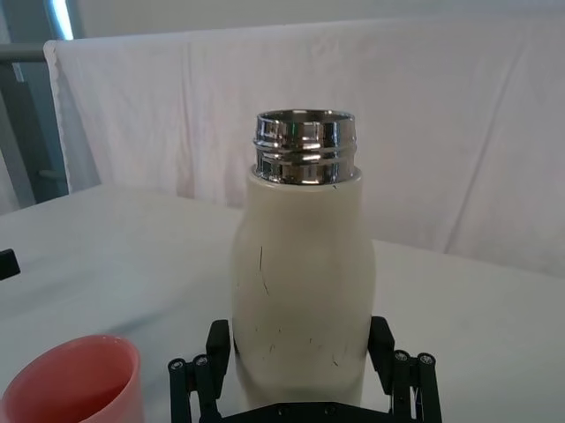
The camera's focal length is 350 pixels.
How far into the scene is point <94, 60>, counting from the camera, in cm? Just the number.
77.5

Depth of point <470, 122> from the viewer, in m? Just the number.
0.463

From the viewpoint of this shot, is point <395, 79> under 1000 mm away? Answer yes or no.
Yes.

